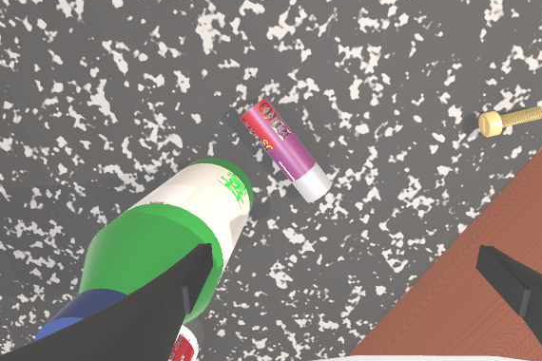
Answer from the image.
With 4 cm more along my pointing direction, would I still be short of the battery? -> yes
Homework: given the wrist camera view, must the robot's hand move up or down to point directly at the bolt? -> up
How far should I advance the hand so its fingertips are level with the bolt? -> approx. 9.1 cm
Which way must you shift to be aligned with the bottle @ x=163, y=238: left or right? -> left
